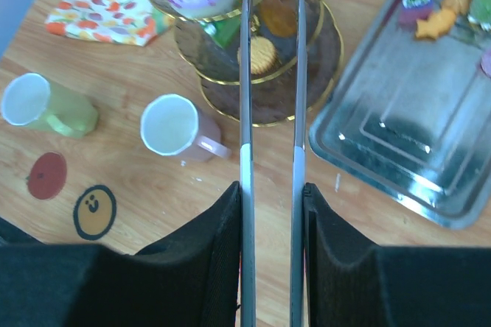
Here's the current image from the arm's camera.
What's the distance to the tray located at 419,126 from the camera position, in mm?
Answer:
It's about 464 mm away.
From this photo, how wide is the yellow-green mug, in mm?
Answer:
About 74 mm.
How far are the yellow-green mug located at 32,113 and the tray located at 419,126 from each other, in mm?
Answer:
About 604 mm.
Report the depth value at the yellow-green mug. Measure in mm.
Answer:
It's about 503 mm away.
